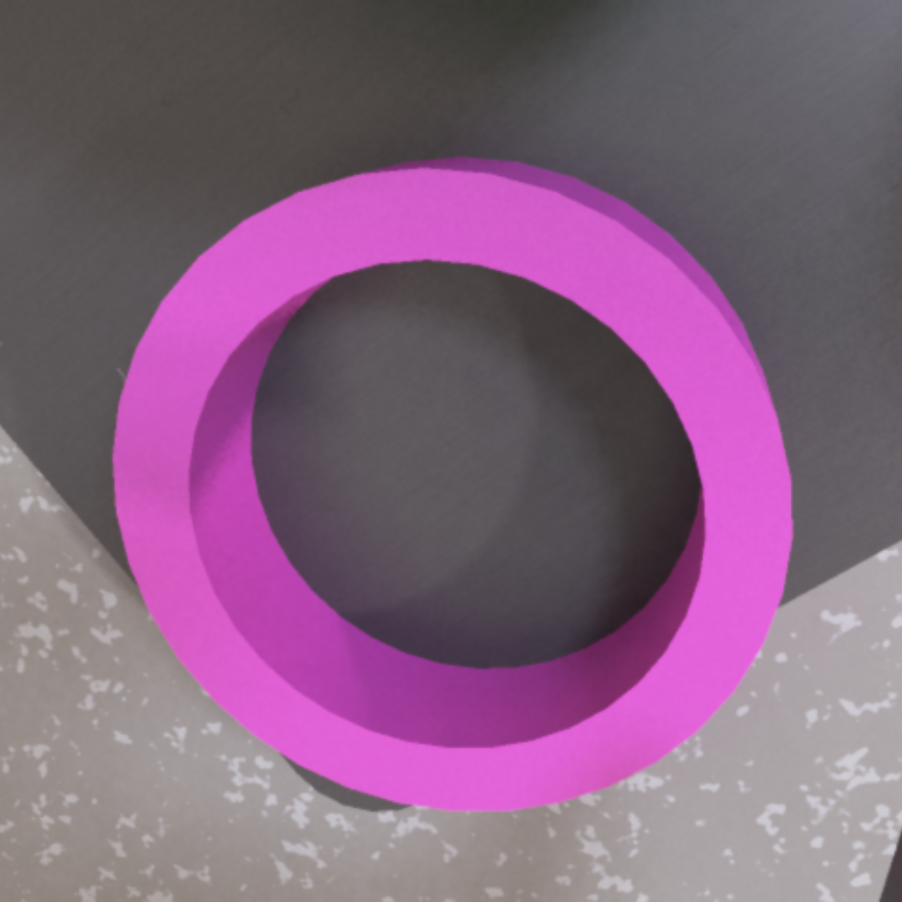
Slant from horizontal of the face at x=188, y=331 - 0°
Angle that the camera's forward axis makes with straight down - 22°
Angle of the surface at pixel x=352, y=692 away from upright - 0°
